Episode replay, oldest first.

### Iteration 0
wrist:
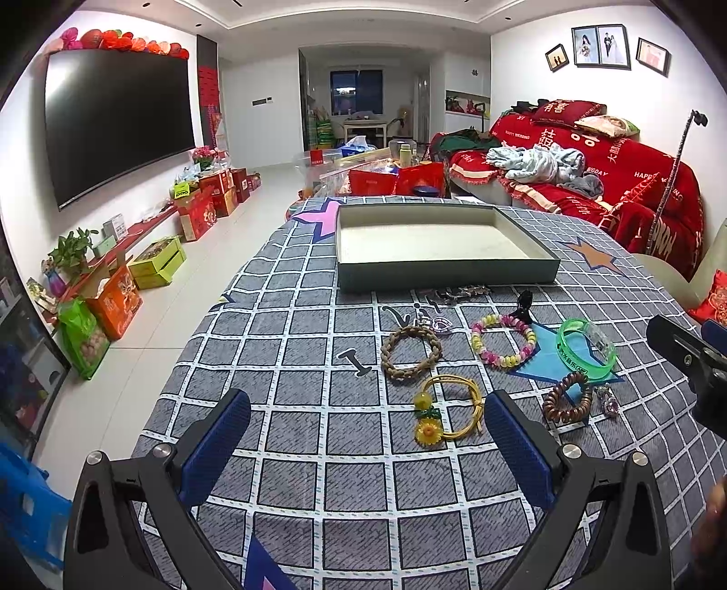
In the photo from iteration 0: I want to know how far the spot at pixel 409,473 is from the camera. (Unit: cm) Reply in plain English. 15.3 cm from the camera.

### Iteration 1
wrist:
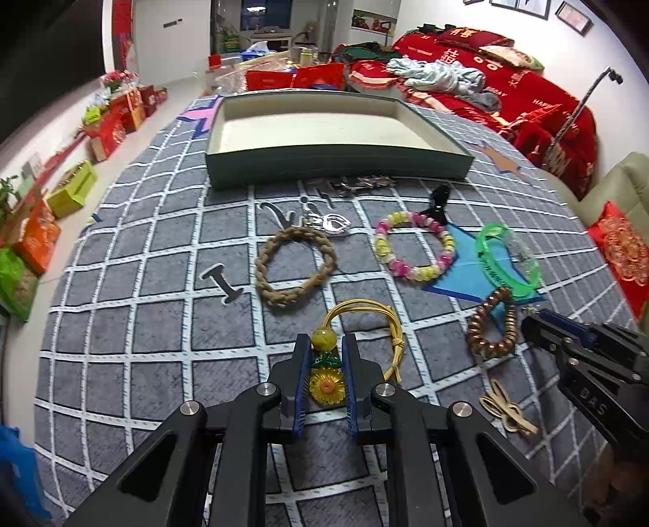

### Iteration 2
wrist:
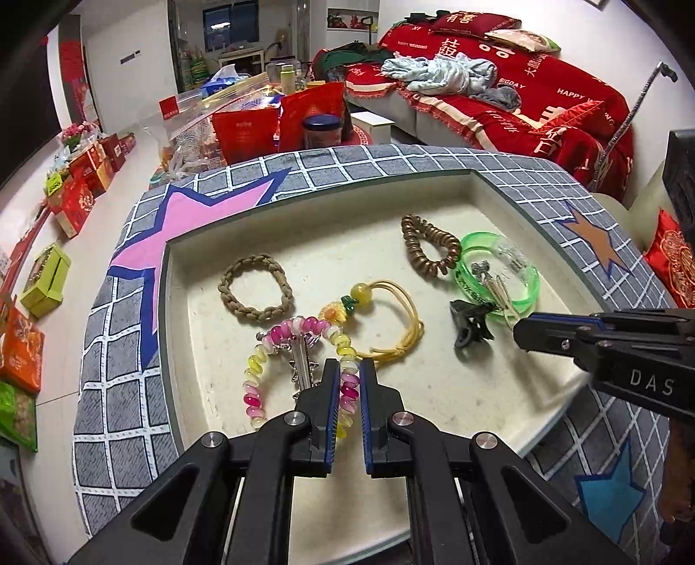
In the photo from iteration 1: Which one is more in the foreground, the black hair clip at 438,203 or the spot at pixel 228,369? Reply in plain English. The spot at pixel 228,369 is nearer.
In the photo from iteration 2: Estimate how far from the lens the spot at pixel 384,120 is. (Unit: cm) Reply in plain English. Somewhere near 137.9 cm.
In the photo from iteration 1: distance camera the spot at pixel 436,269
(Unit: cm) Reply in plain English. It's roughly 16.2 cm from the lens.
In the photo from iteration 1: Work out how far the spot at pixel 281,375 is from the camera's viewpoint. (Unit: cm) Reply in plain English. Roughly 8.4 cm from the viewpoint.
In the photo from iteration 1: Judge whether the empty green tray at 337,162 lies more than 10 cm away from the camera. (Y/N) Y
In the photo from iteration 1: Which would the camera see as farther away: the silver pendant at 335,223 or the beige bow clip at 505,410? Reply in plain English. It's the silver pendant.
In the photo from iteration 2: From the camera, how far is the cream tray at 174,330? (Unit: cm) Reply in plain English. I'd estimate 13.5 cm.
